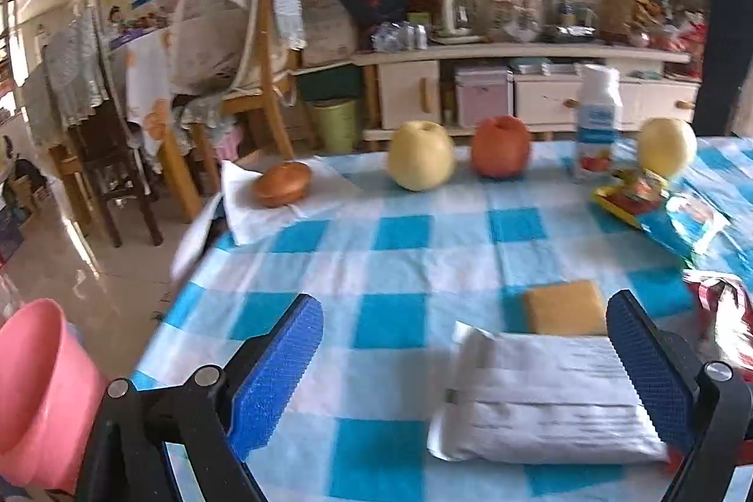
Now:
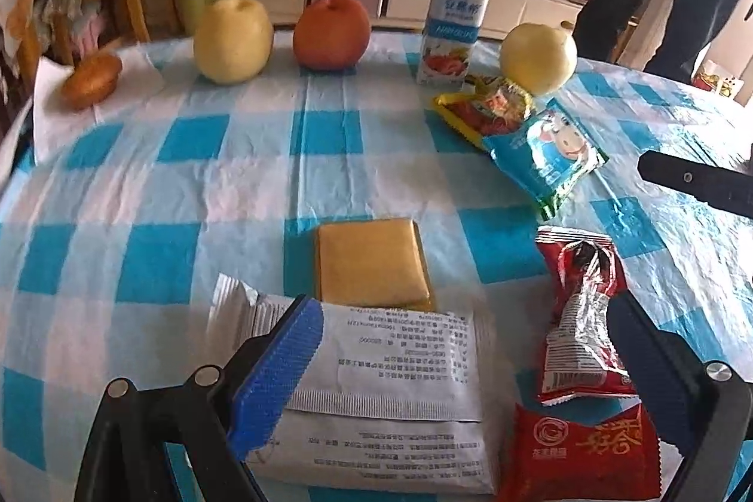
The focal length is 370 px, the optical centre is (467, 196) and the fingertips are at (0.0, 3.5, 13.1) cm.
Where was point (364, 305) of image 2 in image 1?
[572, 335]
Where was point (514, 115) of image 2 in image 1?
[655, 197]
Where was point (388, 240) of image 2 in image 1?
[581, 294]
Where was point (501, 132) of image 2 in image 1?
[648, 211]
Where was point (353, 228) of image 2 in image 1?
[554, 289]
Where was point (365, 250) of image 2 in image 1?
[566, 301]
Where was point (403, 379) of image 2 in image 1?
[604, 378]
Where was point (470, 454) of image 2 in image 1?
[649, 429]
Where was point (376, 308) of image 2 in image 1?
[580, 336]
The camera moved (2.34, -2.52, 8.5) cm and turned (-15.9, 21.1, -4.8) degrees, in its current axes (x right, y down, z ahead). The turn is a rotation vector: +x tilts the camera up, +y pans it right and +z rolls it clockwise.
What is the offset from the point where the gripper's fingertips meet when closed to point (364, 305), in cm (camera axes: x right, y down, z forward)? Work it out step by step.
Match in image 1: (572, 335)
Lens distortion: too large to triangulate
Estimated depth ≈ 17.2 cm
Right of the camera ≈ -5.1 cm
Down from the camera ≈ 5.4 cm
Offset = (right, down, depth) − fingertips = (-5.1, 5.4, 17.2) − (0.0, 3.5, 13.1) = (-5.1, 1.9, 4.1) cm
Between the fingers? no
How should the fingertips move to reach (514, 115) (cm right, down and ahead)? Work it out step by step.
Match in image 1: (655, 197)
Lens distortion: too large to triangulate
Estimated depth ≈ 29.7 cm
Right of the camera = (x − centre x) × depth / focal length = (514 − 467) × 29.7 / 370 = 3.8 cm
Down from the camera = (y − centre y) × depth / focal length = (115 − 196) × 29.7 / 370 = -6.5 cm
Offset = (right, down, depth) − fingertips = (3.8, -6.5, 29.7) − (0.0, 3.5, 13.1) = (3.8, -10.0, 16.6) cm
Between the fingers? no
